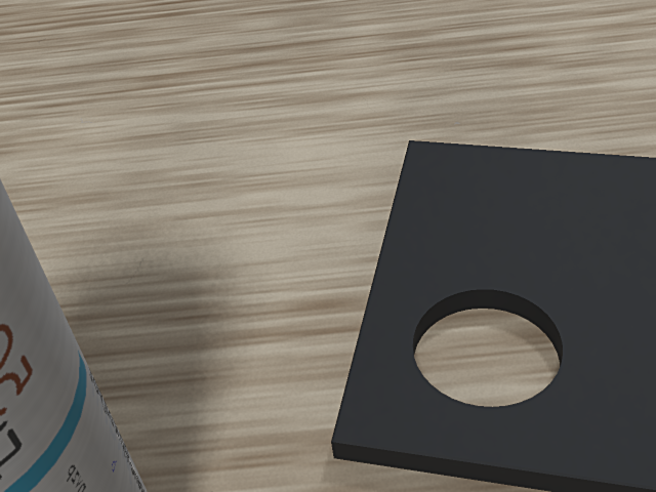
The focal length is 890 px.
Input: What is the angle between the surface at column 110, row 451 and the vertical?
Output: 0 degrees
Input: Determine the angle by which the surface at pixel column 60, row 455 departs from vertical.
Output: 0 degrees
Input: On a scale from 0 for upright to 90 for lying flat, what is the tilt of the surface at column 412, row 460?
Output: 0 degrees
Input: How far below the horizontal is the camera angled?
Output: 45 degrees
